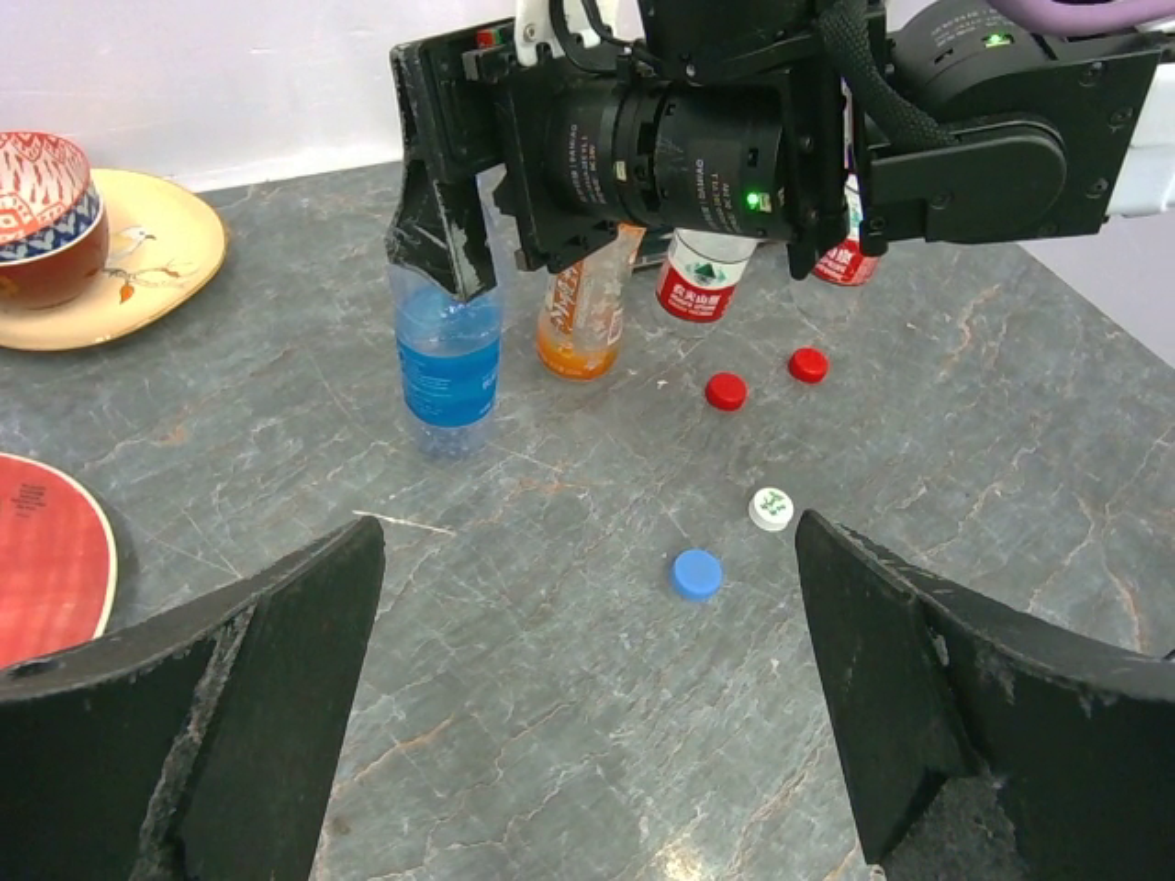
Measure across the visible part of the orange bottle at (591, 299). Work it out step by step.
Actual size ≈ 5.1 cm
Edge pixels: (549, 291), (621, 306)
Size in the image = √((621 - 549)² + (306 - 291)²) = 74 px
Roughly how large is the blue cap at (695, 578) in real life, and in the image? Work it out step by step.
Actual size ≈ 3.3 cm
Edge pixels: (691, 600), (701, 551)
Size in the image = √((701 - 691)² + (600 - 551)²) = 50 px
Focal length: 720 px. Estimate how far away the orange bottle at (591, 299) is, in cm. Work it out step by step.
Depth = focal length · actual size / size in the image = 720 · 5.1 / 74 = 49.6 cm
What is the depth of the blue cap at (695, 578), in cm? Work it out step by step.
Depth = focal length · actual size / size in the image = 720 · 3.3 / 50 = 47.5 cm
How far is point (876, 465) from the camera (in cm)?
55.8
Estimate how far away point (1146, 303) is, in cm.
72.2
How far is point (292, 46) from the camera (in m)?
0.61
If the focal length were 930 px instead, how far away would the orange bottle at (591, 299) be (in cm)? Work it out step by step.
Depth = focal length · actual size / size in the image = 930 · 5.1 / 74 = 64.1 cm
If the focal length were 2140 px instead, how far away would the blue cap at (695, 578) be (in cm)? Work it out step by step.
Depth = focal length · actual size / size in the image = 2140 · 3.3 / 50 = 141.2 cm
